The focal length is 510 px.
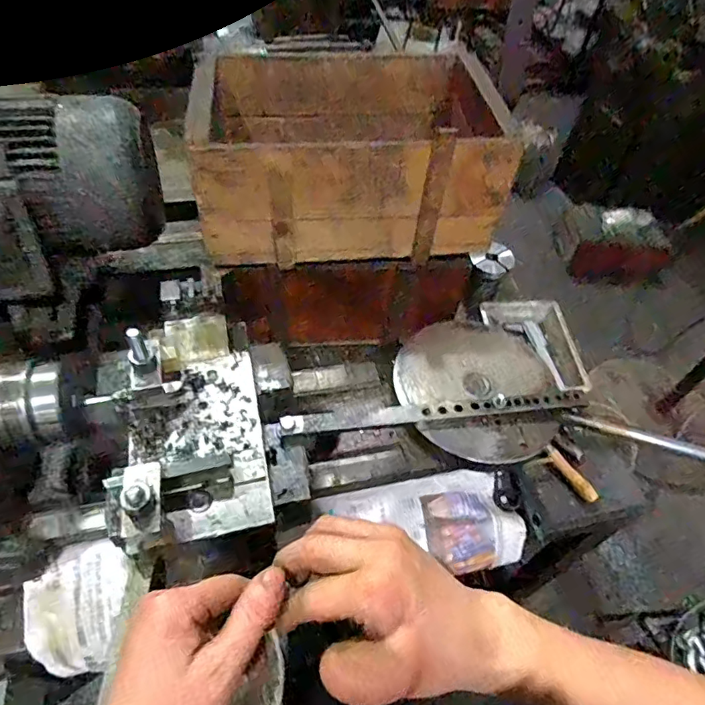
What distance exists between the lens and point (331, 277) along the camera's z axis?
0.678 m

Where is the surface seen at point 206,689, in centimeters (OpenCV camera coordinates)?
(-7.0, 16.2, 24.4)

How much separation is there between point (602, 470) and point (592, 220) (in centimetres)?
163.8

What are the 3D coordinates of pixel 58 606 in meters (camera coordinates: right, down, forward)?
(-0.306, 0.264, 0.529)

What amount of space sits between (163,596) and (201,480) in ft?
0.477

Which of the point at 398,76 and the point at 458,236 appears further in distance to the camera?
the point at 398,76

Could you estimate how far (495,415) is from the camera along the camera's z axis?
54.9cm

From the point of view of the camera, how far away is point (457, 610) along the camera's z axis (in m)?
0.276

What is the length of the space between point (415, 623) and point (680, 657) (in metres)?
0.534

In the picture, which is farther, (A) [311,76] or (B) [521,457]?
(A) [311,76]

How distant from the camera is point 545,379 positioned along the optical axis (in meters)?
0.586

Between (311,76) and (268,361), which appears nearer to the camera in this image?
(268,361)

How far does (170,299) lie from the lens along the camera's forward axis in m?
0.581

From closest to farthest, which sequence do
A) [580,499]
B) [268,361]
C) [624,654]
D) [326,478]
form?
[624,654], [326,478], [268,361], [580,499]

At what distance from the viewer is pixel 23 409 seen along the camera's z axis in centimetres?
40.2

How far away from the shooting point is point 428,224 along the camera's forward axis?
0.607 m

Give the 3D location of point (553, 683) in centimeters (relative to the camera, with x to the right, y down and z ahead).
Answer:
(10.9, 18.0, 27.5)

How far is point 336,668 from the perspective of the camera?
263 mm

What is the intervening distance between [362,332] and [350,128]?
29.0 centimetres

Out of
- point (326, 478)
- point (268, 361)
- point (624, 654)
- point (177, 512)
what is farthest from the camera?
point (268, 361)

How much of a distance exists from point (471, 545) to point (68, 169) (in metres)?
0.650

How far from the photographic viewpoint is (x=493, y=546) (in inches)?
23.48

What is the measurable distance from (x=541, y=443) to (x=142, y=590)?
1.312 ft
